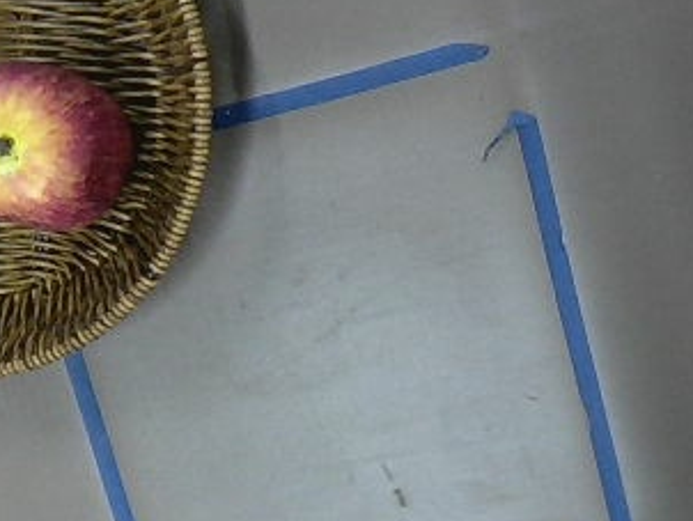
Q: Between the surface at (120, 430) and the surface at (487, 414), how far is it in mm? A rough figure will do.
A: 179
Q: How far off is the surface at (675, 99) from the surface at (561, 168) in mm? A rough figure will do.
A: 58
Q: Could you estimate how far the surface at (618, 281) is from the camera in mm? A rough figure will do.
A: 477
Q: what is distance of the surface at (487, 414) to the camera
Give it in mm. A rough figure will do.
A: 496
